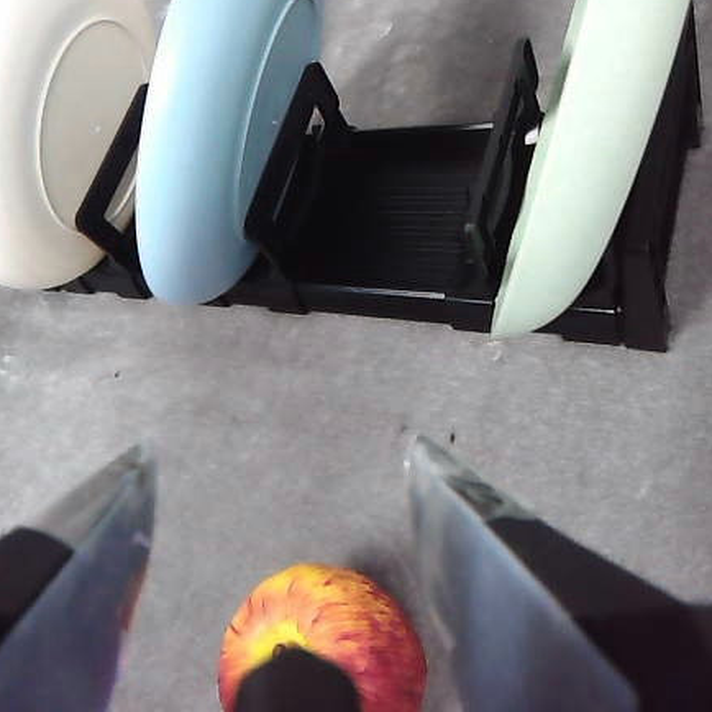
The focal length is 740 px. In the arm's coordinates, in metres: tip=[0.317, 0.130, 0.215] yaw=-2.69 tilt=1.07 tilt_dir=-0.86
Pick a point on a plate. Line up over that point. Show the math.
Plate: at (45, 63)
Spot straight below the gripper: (505, 674)
Gap right in the image ≈ -0.153 m
Gap up in the image ≈ 0.265 m
Image right, in the arm's axes = (cos(yaw), sin(yaw)) = (cos(-2.69), sin(-2.69)) = (-0.900, -0.436)
Image up, in the arm's axes = (-sin(yaw), cos(yaw)) = (0.436, -0.900)
Move = gap right · image right + gap up · image up = -0.153 · (-0.900, -0.436) + 0.265 · (0.436, -0.900) = (0.253, -0.172) m
New position = tip + move = (0.317, 0.130) + (0.253, -0.172) = (0.570, -0.042) m
Length of the move = √(0.253² + (-0.172)²) = 0.306 m
Lined up before moving (within 0.02 m)? 0.306 ≥ 0.02, so no
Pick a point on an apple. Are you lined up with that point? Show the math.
Apple: at (328, 612)
Spot straight below the gripper: (505, 674)
Gap right in the image ≈ -0.047 m
Gap up in the image ≈ 0.012 m
Image right, in the arm's axes = (cos(yaw), sin(yaw)) = (cos(-2.69), sin(-2.69)) = (-0.900, -0.436)
Image up, in the arm's axes = (-sin(yaw), cos(yaw)) = (0.436, -0.900)
Move = gap right · image right + gap up · image up = -0.047 · (-0.900, -0.436) + 0.012 · (0.436, -0.900) = (0.048, 0.010) m
New position = tip + move = (0.317, 0.130) + (0.048, 0.010) = (0.365, 0.140) m
Length of the move = √(0.048² + 0.010²) = 0.049 m
Lined up (within 0.02 m)? 0.049 ≥ 0.02, so no
